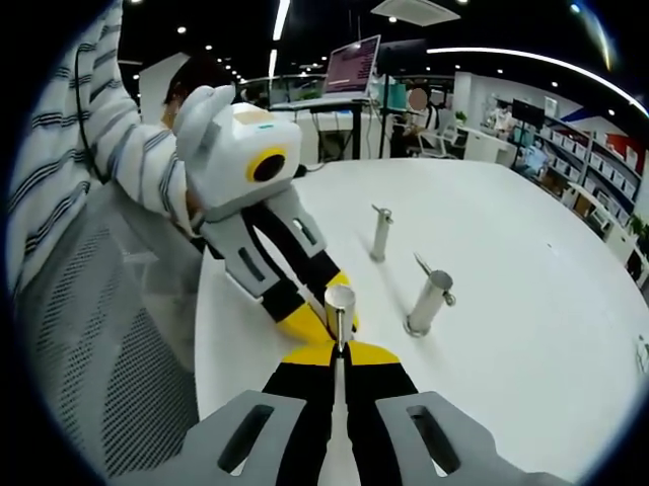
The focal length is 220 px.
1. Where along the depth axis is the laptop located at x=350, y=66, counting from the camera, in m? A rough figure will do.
I'd say 0.56 meters.
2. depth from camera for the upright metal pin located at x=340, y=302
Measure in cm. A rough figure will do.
About 13 centimeters from the camera.
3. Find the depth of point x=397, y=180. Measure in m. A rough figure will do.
Approximately 0.45 meters.
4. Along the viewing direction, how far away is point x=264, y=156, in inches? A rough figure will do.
About 4 inches.
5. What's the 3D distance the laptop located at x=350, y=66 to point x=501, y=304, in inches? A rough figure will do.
Roughly 32 inches.
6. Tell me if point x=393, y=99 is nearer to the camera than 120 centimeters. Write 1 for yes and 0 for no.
0
